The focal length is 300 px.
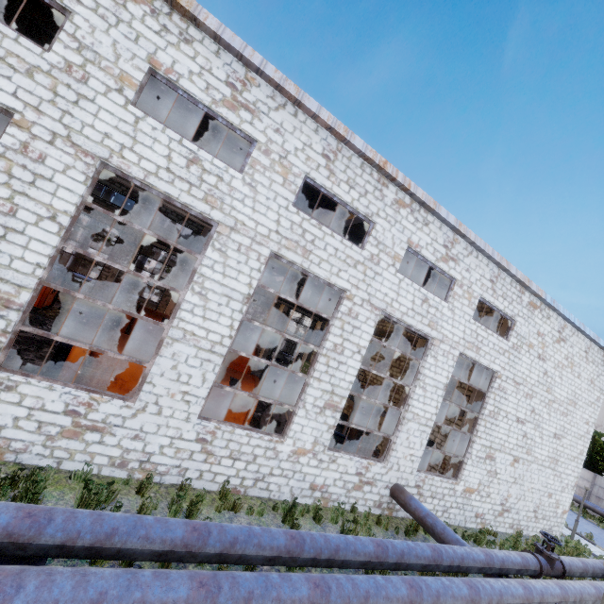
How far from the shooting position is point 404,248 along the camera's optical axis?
1079 centimetres

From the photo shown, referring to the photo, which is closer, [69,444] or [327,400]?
[69,444]

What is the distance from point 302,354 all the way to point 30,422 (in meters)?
24.2

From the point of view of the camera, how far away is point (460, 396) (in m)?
15.5

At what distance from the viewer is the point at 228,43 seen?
756 centimetres

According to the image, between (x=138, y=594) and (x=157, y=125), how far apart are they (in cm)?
881

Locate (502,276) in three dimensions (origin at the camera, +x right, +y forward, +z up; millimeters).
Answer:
(8773, 13211, 1135)

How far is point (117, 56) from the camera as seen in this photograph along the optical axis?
22.5ft

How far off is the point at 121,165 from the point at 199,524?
303 inches

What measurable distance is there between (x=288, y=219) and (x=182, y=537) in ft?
24.9

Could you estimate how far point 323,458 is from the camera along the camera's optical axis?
33.0 feet

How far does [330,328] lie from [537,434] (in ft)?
45.0

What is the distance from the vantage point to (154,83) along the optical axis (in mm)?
10297

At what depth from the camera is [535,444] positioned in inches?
607

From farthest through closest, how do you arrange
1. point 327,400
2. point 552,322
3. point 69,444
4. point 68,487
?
point 552,322 > point 327,400 > point 69,444 > point 68,487

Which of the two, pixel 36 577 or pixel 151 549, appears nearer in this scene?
pixel 36 577

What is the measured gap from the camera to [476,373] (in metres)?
14.9

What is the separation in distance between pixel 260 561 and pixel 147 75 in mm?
10706

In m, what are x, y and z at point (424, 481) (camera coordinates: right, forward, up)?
(4.94, 12.20, -7.26)

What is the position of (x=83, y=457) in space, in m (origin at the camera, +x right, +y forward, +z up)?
(-5.22, 7.21, -3.71)

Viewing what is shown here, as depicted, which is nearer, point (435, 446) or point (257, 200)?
point (257, 200)

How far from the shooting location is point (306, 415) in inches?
381

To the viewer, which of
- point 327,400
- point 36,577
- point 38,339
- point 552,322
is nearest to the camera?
point 36,577
